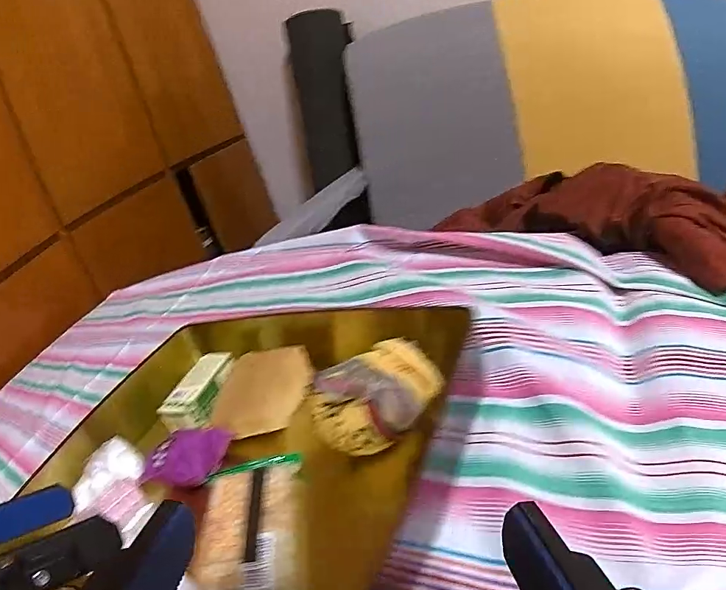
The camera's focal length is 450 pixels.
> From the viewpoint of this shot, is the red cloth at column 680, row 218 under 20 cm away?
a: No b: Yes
a
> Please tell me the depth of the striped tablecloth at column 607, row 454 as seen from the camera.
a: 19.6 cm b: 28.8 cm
a
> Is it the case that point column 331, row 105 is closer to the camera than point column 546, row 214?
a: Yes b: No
b
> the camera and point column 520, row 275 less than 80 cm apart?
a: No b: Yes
b
